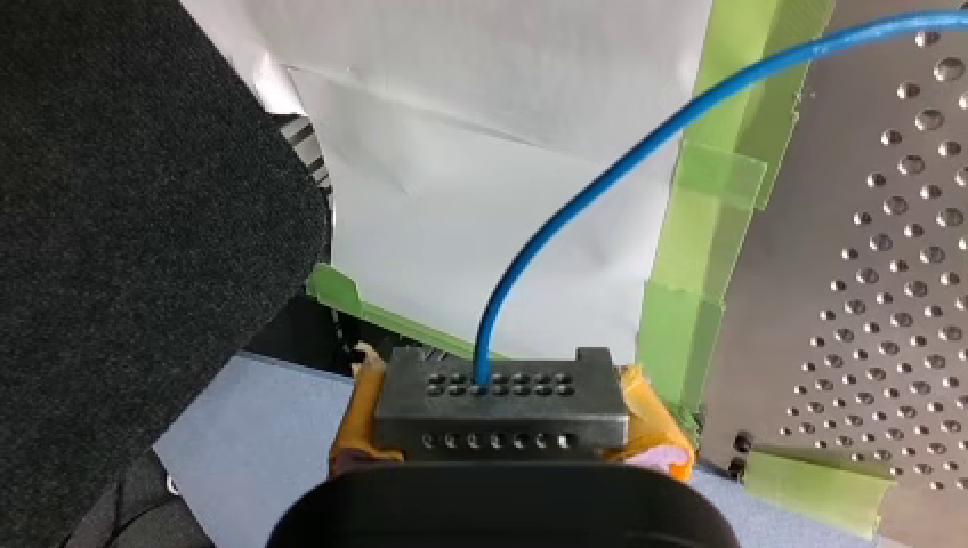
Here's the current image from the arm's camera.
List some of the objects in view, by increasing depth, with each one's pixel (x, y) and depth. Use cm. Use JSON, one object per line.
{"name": "green tape strip", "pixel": [729, 158], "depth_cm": 31.0}
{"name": "perforated metal panel", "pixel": [845, 320], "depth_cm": 33.5}
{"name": "white paper sheet", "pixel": [448, 131], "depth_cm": 40.4}
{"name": "green tape strip", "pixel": [848, 501], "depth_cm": 41.5}
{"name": "black fabric chair", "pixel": [154, 215], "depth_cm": 43.3}
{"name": "white paper sheet", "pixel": [236, 30], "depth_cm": 45.5}
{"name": "green tape strip", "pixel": [332, 288], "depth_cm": 57.9}

